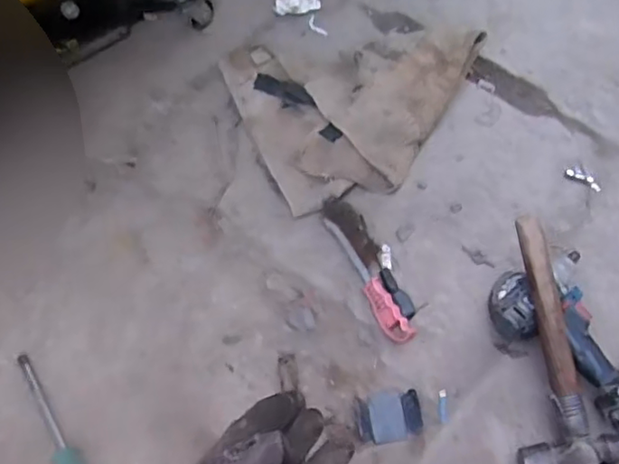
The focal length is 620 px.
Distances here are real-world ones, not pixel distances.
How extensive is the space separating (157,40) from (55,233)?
0.377 metres

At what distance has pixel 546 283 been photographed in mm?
733

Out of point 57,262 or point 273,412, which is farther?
point 57,262

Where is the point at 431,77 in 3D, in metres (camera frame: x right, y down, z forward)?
(0.187, -0.237, 0.944)

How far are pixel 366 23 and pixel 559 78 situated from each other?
0.345 metres

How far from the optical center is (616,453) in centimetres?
70.4

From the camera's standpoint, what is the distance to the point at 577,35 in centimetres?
104.4

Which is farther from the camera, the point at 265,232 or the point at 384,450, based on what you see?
the point at 265,232

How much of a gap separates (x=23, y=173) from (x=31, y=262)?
0.452 ft

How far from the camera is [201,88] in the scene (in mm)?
1033

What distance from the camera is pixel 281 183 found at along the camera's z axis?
0.933 m

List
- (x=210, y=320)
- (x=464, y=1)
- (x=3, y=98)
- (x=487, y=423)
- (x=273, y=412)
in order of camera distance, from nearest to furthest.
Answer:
(x=273, y=412), (x=487, y=423), (x=210, y=320), (x=3, y=98), (x=464, y=1)

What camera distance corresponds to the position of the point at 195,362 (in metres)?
0.850

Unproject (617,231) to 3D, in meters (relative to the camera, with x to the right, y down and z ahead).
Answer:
(0.448, -0.001, 0.877)

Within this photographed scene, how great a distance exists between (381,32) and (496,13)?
0.208 metres

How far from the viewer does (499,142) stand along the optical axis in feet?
3.164

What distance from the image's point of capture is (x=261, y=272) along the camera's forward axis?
0.888m

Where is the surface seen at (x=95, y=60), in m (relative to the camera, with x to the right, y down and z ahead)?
(-0.354, -0.285, 1.068)

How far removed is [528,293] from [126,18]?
772 millimetres

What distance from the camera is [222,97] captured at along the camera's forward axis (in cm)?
101.8

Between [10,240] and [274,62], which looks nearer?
[10,240]

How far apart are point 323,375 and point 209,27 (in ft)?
2.084

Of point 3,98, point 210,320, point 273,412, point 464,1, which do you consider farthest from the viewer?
point 464,1
